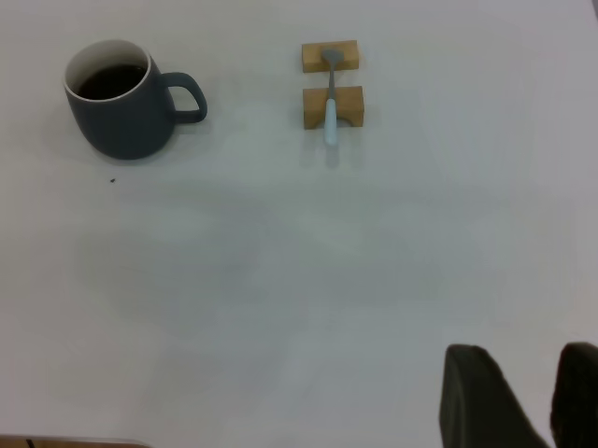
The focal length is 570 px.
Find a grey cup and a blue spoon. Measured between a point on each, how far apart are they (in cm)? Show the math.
Grey cup: at (121, 101), depth: about 50.6 cm
Blue spoon: at (329, 97), depth: about 56.9 cm
Difference in the image plane: about 18.9 cm
Depth difference = 56.9 - 50.6 = 6.3 cm
Straight-line distance = sqrt(difference in the image plane^2 + depth difference^2) = sqrt(18.9^2 + 6.3^2) = 19.9 cm
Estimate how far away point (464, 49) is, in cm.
63.7
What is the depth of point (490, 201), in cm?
54.2
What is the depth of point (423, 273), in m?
0.51
